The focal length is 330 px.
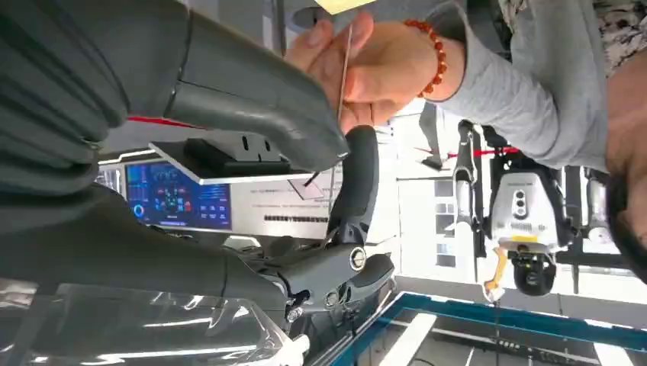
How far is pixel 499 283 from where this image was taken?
65.38 inches

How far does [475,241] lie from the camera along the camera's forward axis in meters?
5.579

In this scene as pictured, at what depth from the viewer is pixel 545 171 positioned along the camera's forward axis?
5.046 feet

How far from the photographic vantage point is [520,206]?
1560mm

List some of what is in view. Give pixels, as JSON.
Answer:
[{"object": "card", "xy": [345, 64]}]

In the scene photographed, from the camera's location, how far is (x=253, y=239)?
662.7 centimetres

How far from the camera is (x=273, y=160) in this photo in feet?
3.882
